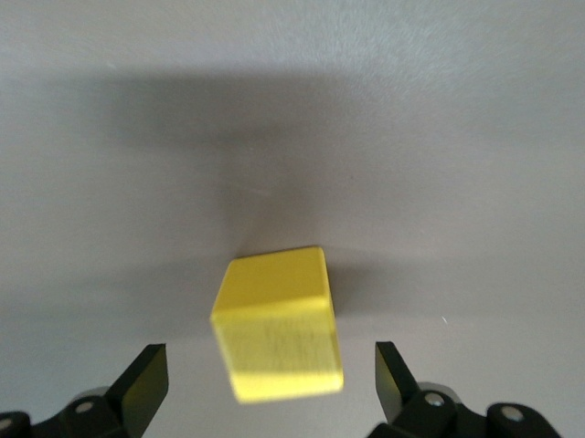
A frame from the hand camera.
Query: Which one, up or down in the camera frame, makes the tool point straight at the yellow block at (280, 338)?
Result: Up.
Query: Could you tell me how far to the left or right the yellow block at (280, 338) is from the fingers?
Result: 0.5 cm to the right.
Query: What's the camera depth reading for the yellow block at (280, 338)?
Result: Approx. 14.3 cm.
